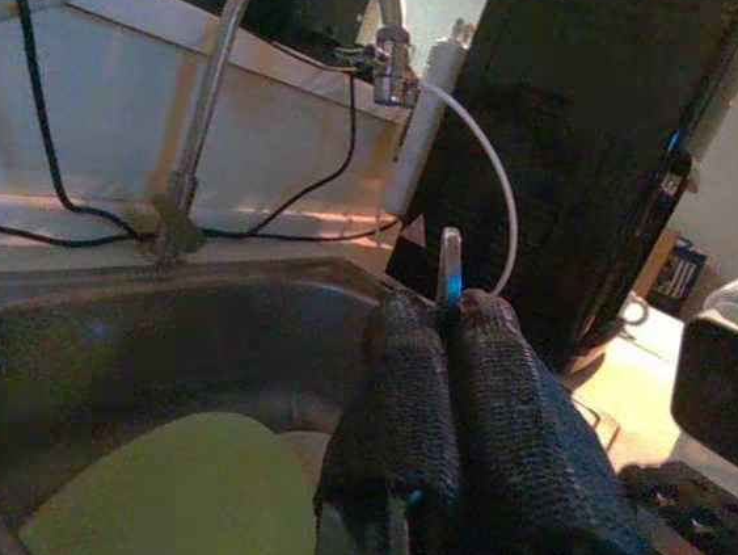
(1) The spot at (383, 260) — depth? No need to be exact.
Solution: 79 cm
(2) Tell me how far into the scene the spot at (375, 49) sits, measured from the camera. No need to be exact.
Solution: 40 cm
(3) What is the distance between the camera and the spot at (81, 289)? No need to be exact.
Solution: 45 cm
(4) Roughly how far is the spot at (71, 495) from the spot at (427, 320) in the actual scene? No need to be exact.
Solution: 46 cm
